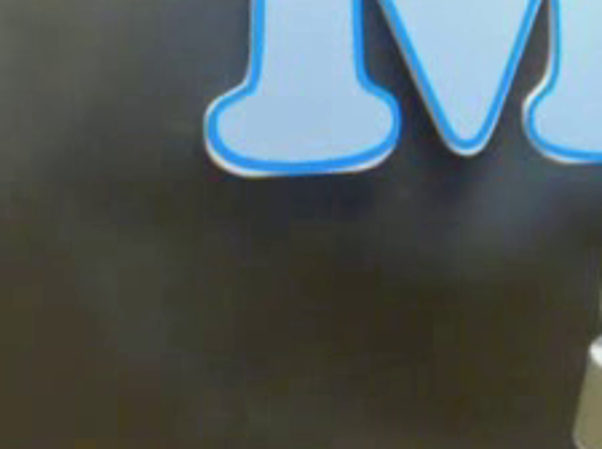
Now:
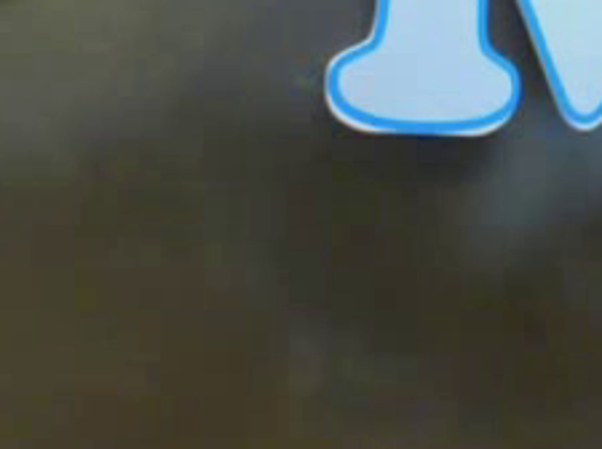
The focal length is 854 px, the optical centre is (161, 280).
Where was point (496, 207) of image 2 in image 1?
[386, 239]
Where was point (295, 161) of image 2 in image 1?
[179, 210]
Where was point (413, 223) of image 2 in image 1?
[303, 263]
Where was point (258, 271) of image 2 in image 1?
[150, 324]
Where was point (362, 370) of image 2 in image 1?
[266, 414]
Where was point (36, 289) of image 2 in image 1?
out of view
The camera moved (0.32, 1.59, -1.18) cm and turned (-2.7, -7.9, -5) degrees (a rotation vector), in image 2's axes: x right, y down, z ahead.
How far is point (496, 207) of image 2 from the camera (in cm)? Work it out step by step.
In image 1: (386, 239)
Lens distortion: too large to triangulate
Depth: about 52.5 cm
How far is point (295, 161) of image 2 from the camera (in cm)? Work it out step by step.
In image 1: (179, 210)
Lens distortion: too large to triangulate
Depth: about 53.5 cm
